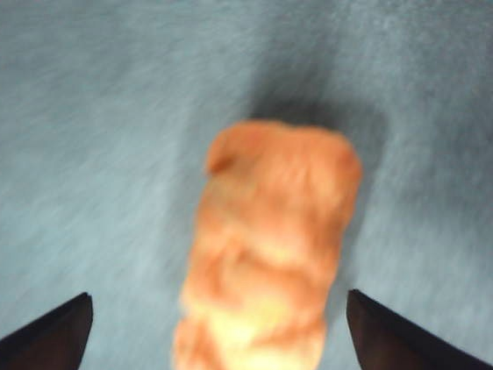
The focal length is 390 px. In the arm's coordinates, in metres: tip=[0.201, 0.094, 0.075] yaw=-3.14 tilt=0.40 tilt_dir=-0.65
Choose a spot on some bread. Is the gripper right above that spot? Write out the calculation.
Bread: at (265, 264)
Going straight down, the gripper lands at: (229, 296)
Gap right in the picture ≈ 0.011 m
Gap up in the picture ≈ 0.011 m
Picture right, in the arm's axes = (cos(yaw), sin(yaw)) = (cos(-3.14), sin(-3.14)) = (-1.000, -0.002)
Picture up, in the arm's axes = (-sin(yaw), cos(yaw)) = (0.002, -1.000)
Move = gap right × picture right + gap up × picture up = 0.011 × (-1.000, -0.002) + 0.011 × (0.002, -1.000) = (-0.011, -0.011) m
Target = tip + move = (0.201, 0.094) + (-0.011, -0.011) = (0.190, 0.083) m
Length of the move = √((-0.011)² + (-0.011)²) = 0.016 m
Lined up (within 0.02 m)? 0.016 < 0.02, so yes
